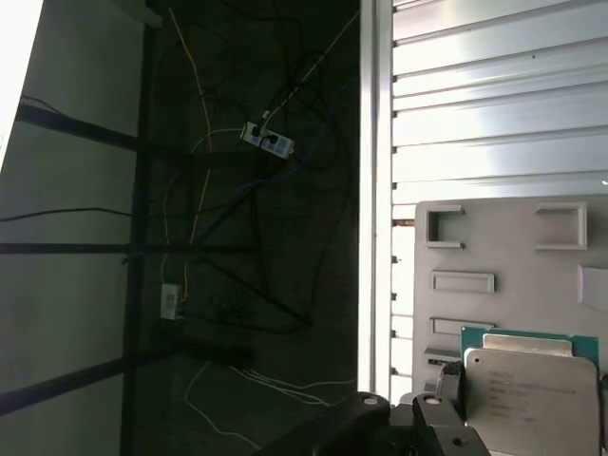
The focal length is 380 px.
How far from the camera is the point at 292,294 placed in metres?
1.282

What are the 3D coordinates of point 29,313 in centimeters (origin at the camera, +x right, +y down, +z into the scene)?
(-90.1, 26.0, 123.1)

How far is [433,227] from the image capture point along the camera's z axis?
0.319 m

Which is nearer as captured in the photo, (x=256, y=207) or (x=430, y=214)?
(x=430, y=214)

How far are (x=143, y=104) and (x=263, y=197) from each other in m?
0.703

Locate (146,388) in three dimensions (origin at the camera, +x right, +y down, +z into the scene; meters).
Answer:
(-0.648, 0.636, 1.556)

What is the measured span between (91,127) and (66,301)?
637 millimetres

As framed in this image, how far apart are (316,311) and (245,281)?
11.66 inches

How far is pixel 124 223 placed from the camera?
1557 mm

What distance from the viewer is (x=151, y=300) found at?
157.0 cm

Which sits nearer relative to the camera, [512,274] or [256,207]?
[512,274]

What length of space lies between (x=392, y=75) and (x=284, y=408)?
119.2 centimetres

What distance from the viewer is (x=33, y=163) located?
1.203m

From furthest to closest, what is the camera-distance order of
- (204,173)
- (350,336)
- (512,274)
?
(204,173)
(350,336)
(512,274)

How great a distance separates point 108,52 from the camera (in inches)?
56.19

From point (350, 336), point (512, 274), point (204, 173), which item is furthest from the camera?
point (204, 173)

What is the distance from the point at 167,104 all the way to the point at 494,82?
1502 mm

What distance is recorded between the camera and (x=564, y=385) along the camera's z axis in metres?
0.130

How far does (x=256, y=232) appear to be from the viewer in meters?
1.356

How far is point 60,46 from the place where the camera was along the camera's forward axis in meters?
1.272

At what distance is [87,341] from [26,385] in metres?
0.234

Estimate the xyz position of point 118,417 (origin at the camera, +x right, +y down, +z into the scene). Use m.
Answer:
(-0.763, 0.756, 1.545)

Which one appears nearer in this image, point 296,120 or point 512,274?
point 512,274
